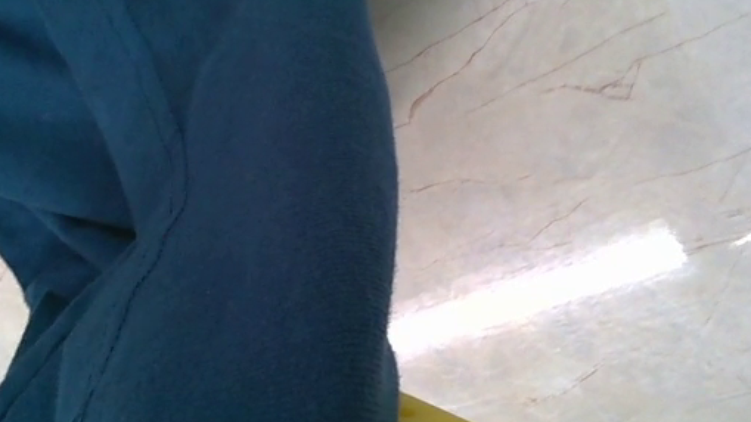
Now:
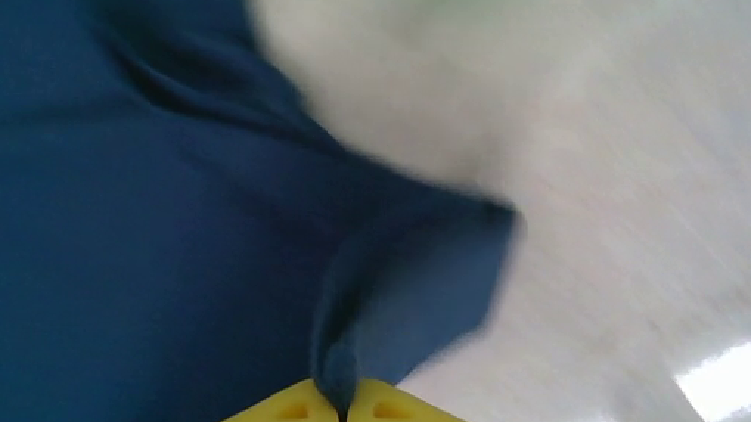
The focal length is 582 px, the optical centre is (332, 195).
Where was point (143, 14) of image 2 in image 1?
out of view
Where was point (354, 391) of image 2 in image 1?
on the gripper
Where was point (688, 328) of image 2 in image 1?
out of view
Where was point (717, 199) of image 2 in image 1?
out of view
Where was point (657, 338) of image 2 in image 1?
out of view
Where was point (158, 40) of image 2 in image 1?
out of view
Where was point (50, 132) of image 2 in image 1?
out of view
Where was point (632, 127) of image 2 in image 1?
out of view
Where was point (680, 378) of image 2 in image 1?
out of view
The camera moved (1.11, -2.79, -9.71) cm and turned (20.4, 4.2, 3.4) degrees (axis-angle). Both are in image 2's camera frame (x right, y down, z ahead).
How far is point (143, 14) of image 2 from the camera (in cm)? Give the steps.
Match in image 1: out of view, so can't triangulate
Depth: about 26.9 cm
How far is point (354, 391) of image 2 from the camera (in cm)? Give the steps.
Match in image 1: it moves with the camera, so can't triangulate
Depth: about 8.4 cm
